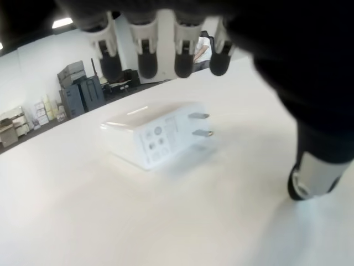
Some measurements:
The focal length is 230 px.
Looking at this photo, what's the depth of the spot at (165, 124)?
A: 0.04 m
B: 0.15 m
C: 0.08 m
B

